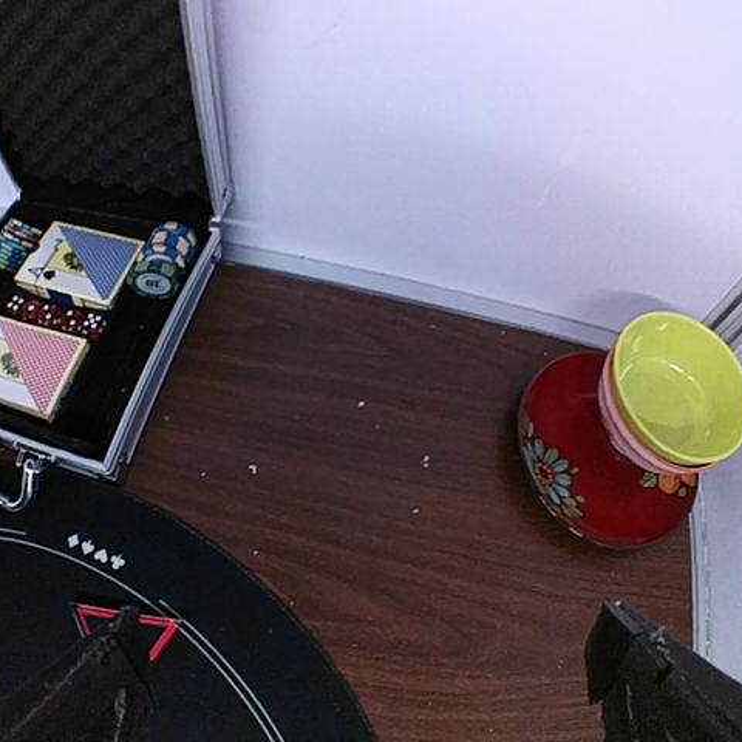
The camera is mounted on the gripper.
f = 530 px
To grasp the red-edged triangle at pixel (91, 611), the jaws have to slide left.
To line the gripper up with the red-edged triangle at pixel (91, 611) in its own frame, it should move 6 in to the left and 6 in down.
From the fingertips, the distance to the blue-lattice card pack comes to 14 in.
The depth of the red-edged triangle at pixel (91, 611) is 10 in.
